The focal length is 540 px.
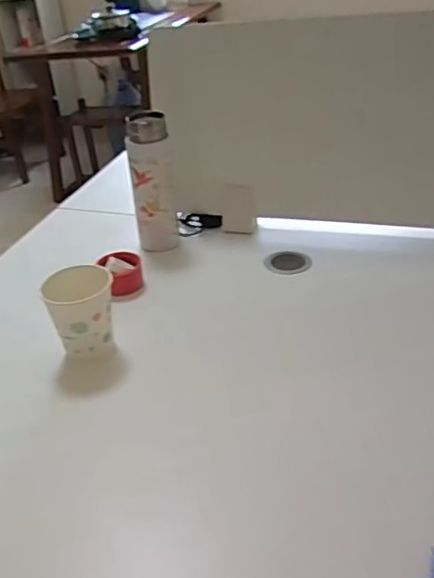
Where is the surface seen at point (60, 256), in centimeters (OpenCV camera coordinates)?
(-23.5, -4.8, 81.1)

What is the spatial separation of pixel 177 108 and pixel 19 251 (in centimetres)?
30.0

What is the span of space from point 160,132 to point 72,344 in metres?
0.300

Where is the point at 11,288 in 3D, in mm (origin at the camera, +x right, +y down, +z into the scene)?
(-294, -1, 762)

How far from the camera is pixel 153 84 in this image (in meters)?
0.779

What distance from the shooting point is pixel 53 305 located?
1.739 feet

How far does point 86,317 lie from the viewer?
1.752 ft

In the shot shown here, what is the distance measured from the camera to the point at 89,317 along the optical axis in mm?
536

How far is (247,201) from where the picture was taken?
2.581ft

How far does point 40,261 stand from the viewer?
0.792 meters

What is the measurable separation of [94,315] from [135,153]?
25.4 centimetres

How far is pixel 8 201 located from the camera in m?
2.727

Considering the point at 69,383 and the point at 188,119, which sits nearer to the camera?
the point at 69,383

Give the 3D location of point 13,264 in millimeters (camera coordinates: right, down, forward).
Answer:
(-291, -36, 764)

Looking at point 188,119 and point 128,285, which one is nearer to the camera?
point 128,285

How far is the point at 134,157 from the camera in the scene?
0.703 meters

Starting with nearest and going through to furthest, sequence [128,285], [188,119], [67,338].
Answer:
[67,338], [128,285], [188,119]

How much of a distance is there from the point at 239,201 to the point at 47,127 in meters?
2.252

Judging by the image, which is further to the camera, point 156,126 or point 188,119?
point 188,119

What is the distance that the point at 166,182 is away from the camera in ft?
2.383

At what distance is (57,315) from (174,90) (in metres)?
0.396

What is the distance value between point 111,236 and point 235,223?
19.6 centimetres

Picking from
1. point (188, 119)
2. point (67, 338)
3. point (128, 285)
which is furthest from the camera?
point (188, 119)
